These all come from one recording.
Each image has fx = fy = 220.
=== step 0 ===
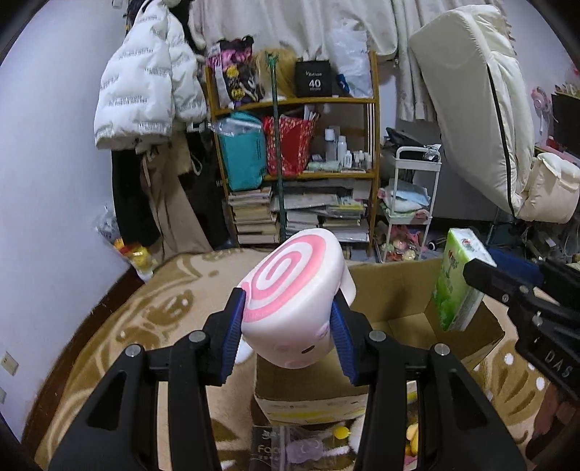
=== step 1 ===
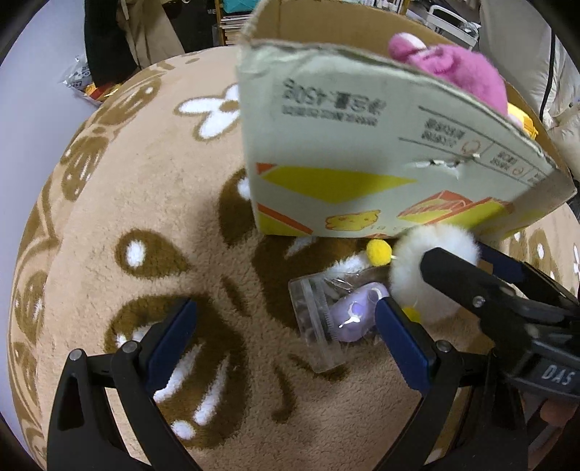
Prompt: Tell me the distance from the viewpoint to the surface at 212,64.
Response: About 228 mm.

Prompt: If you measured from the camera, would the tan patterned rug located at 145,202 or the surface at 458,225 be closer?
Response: The surface at 458,225.

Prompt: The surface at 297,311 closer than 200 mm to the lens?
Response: Yes.

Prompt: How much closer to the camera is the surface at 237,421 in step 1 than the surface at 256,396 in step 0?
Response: 28 mm.

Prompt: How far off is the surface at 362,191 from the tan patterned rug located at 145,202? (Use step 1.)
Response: About 149 mm.

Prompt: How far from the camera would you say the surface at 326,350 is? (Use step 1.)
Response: About 121 mm.

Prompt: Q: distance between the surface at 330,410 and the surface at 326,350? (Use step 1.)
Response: About 43 mm.

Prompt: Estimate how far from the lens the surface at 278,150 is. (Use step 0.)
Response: About 830 mm.

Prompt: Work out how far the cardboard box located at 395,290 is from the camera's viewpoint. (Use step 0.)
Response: About 267 mm.

